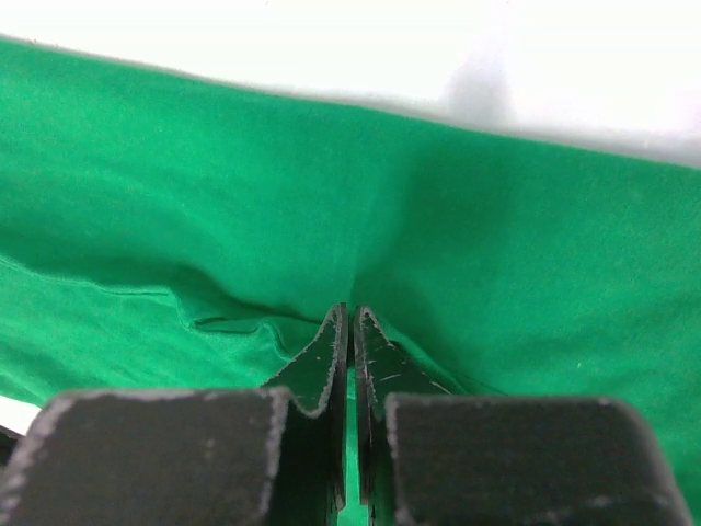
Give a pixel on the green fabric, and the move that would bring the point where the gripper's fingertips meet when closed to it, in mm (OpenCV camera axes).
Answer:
[220, 176], offset (-53, -53, 22)

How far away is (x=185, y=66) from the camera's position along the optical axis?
168mm

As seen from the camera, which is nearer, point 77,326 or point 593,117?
point 593,117

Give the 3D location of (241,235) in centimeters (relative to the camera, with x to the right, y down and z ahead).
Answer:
(-4.7, -1.3, 17.8)

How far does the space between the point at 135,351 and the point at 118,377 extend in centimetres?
2.6

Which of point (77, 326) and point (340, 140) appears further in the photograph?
point (77, 326)

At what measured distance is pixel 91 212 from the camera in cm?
20.4

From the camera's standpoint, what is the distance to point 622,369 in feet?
0.47

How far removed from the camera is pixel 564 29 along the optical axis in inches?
4.93

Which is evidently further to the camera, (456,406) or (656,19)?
(656,19)

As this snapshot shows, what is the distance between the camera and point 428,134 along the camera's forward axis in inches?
5.52

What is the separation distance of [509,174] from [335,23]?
0.256 ft

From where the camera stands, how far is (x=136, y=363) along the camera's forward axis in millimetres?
229

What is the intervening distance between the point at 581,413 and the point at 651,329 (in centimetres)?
13.0

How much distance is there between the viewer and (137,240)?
0.657 feet

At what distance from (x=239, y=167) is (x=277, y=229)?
0.093 feet

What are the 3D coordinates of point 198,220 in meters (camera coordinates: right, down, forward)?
(-0.067, -0.019, 0.184)

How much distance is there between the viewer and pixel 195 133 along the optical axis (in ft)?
0.55
